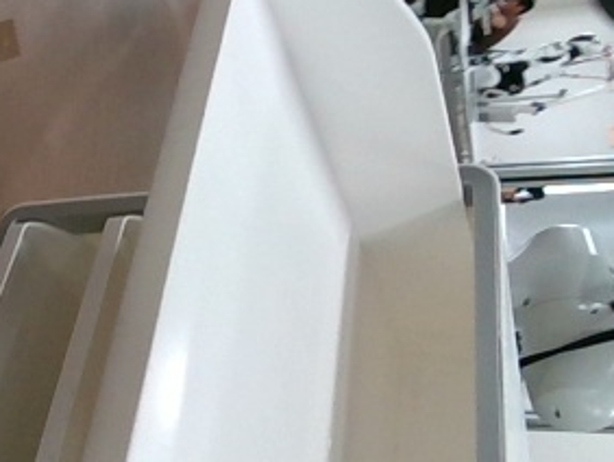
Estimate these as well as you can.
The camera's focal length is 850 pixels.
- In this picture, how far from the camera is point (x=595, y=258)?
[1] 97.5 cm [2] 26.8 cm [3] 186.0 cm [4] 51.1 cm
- 1
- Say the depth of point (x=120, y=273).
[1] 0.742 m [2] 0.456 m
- 2
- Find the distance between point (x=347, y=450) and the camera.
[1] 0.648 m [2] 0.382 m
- 2
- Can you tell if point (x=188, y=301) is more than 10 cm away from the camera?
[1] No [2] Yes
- 2
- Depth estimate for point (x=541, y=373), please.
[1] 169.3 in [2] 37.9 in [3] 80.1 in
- 2
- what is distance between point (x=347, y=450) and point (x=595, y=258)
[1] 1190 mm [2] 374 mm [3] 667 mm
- 3
